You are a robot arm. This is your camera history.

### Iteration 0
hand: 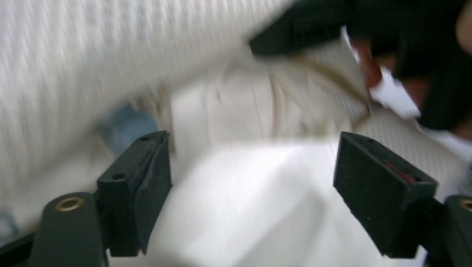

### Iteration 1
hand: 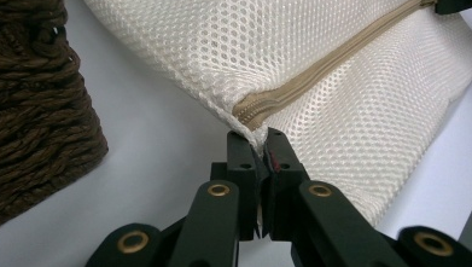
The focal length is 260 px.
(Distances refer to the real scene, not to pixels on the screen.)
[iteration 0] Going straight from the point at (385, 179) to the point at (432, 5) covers 8.5 cm.
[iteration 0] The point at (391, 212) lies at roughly 7.3 cm from the camera.
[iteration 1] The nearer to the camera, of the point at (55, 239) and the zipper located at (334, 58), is the point at (55, 239).
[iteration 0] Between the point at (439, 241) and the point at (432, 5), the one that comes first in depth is the point at (439, 241).
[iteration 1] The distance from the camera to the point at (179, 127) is 14.8 cm.
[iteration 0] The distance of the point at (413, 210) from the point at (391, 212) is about 0.6 cm.
